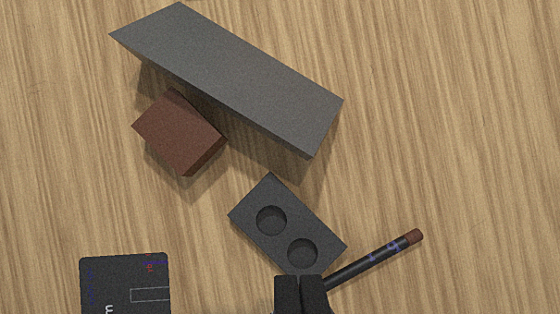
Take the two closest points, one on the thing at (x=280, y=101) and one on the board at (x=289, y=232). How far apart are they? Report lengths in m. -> about 0.017 metres
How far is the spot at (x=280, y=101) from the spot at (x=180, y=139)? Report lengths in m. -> about 0.059 metres
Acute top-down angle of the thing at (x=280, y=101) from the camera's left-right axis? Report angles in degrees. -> about 31°
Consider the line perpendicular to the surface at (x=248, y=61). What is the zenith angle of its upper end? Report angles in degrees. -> about 44°
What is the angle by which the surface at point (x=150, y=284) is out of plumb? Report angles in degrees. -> about 90°
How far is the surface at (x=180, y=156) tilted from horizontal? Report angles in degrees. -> about 0°
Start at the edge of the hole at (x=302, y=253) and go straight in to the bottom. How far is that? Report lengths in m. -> about 0.008 metres
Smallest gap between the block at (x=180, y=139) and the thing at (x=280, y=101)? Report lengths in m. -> about 0.005 metres
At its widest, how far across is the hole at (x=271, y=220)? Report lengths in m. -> about 0.018 metres
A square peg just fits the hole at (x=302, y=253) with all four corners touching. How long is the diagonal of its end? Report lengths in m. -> about 0.018 metres
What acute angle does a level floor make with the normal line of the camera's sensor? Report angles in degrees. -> about 87°
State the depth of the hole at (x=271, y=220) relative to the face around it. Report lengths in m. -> about 0.009 metres
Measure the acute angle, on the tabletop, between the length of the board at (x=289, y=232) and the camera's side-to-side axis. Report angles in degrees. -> about 44°
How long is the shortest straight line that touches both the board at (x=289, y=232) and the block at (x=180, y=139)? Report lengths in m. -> about 0.032 metres
